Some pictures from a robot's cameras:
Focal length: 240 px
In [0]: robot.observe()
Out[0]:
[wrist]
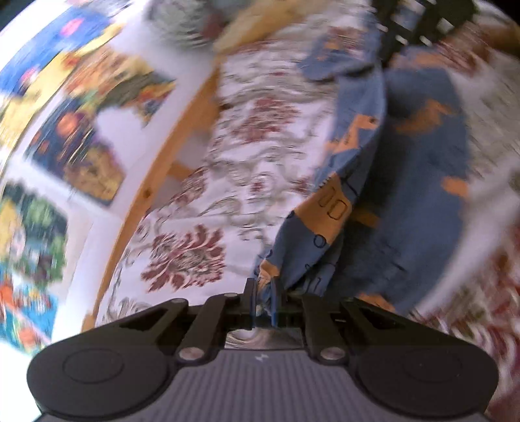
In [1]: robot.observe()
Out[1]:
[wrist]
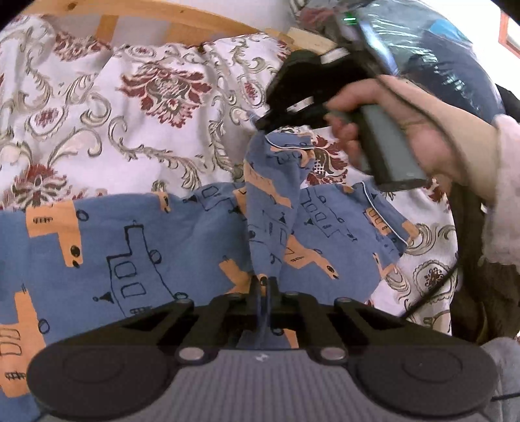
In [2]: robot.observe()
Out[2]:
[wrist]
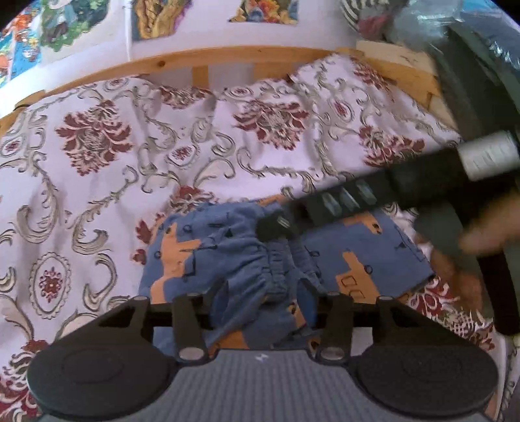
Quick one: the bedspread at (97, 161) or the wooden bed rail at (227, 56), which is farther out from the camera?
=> wooden bed rail
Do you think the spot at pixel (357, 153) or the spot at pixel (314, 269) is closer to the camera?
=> spot at pixel (314, 269)
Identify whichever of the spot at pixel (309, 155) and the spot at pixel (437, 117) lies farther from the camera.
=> spot at pixel (437, 117)
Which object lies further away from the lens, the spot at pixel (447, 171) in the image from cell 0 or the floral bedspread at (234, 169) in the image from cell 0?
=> floral bedspread at (234, 169) in the image from cell 0
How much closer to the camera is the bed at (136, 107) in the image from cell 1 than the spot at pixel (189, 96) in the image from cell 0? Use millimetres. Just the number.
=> 494
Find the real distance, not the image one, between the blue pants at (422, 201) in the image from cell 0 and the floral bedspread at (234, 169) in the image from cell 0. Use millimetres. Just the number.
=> 415
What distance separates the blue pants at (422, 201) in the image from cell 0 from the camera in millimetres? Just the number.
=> 183
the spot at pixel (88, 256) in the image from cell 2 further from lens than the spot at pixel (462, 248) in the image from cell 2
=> yes
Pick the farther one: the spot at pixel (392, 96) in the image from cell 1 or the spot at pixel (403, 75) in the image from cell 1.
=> spot at pixel (403, 75) in the image from cell 1
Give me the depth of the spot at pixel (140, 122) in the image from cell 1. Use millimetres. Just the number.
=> 276
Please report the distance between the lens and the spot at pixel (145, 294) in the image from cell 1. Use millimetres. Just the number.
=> 142
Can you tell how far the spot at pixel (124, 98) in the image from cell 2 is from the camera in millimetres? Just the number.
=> 397
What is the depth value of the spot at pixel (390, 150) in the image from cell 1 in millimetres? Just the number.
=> 159
